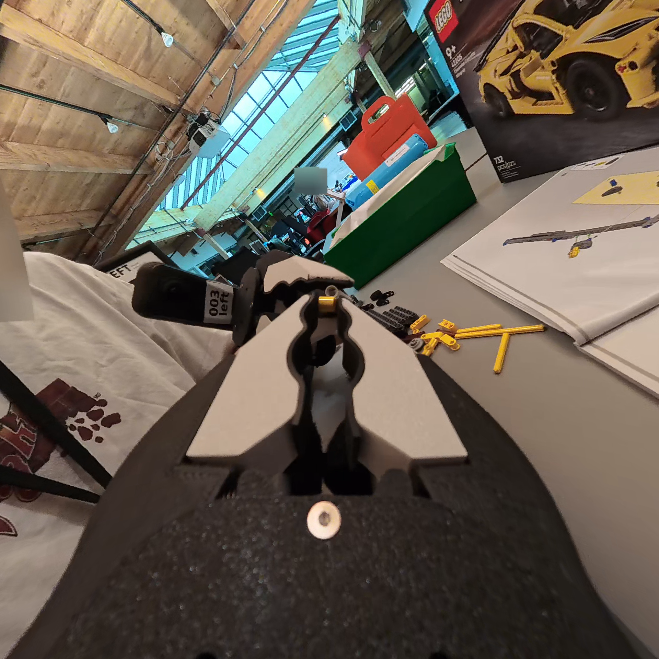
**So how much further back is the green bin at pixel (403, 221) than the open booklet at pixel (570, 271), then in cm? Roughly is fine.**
27

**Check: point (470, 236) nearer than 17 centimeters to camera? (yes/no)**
No

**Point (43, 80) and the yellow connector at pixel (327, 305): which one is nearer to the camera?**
yellow connector at pixel (327, 305)

